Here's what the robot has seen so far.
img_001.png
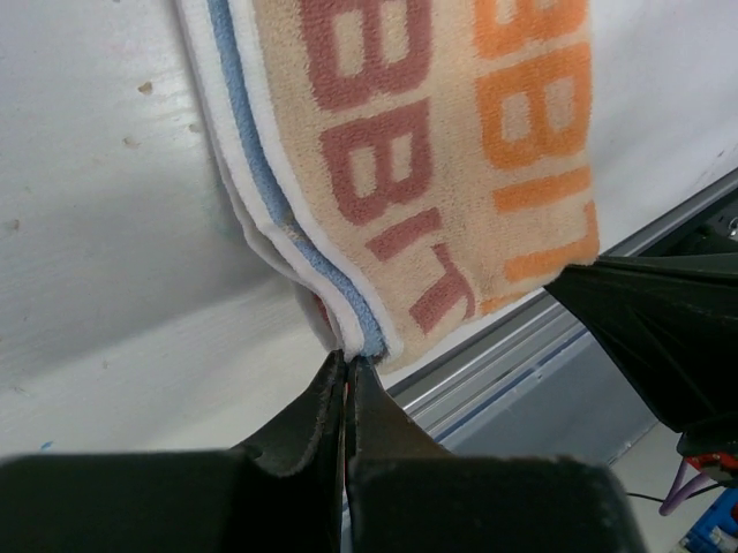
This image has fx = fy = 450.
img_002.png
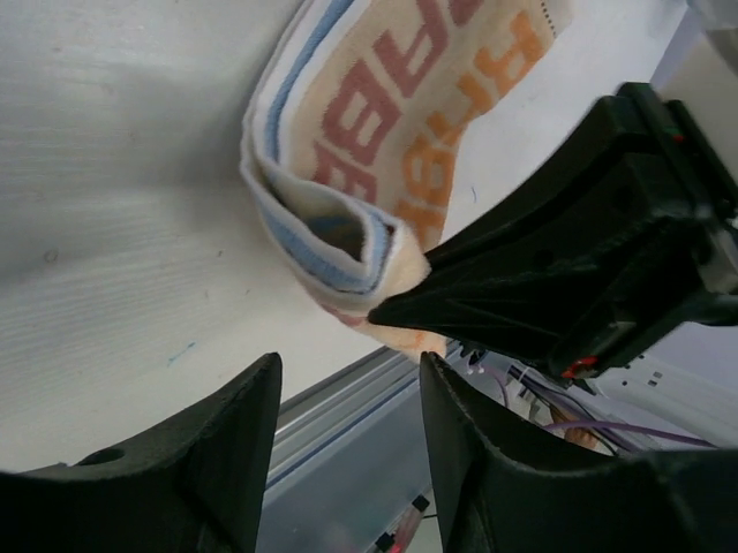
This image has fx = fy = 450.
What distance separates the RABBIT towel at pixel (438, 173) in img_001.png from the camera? 6.6 inches
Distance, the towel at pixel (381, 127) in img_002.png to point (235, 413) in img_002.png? 6.4 inches
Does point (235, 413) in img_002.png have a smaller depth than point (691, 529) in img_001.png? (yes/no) yes
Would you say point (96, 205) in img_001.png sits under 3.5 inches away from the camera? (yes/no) no
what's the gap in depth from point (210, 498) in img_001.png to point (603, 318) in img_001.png 6.1 inches
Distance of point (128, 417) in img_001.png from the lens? 6.6 inches
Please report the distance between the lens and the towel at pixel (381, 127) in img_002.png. 8.5 inches
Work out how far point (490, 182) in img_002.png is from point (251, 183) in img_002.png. 10.7 inches
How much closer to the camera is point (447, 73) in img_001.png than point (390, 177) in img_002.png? 3.2 inches
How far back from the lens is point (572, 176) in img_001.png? 7.1 inches
